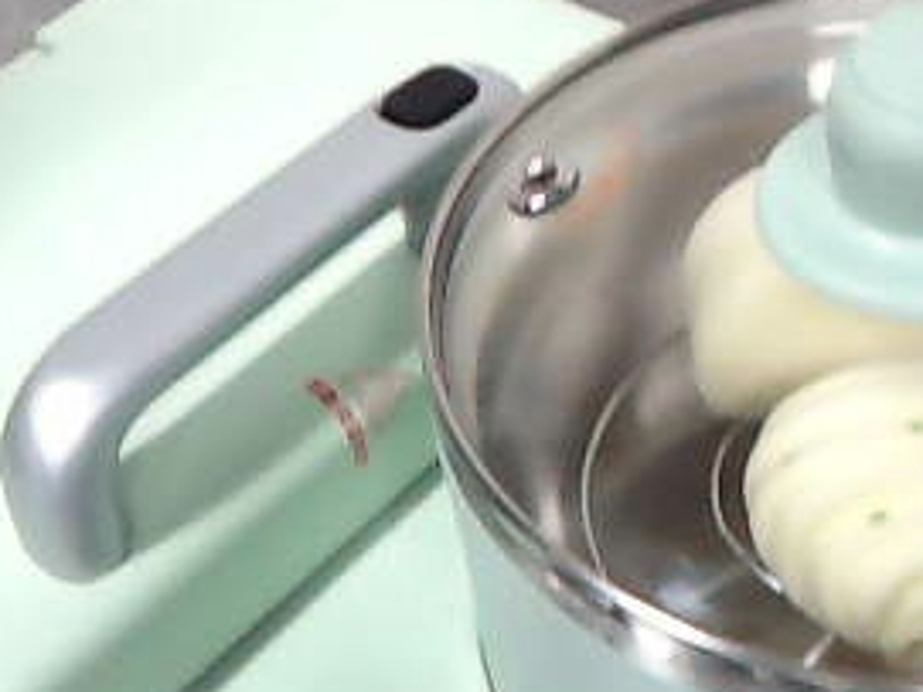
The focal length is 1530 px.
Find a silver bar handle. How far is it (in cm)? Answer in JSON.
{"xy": [386, 161], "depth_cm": 30.7}
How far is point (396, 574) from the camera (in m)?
0.328
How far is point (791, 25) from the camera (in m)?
0.290
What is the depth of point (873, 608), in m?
0.248
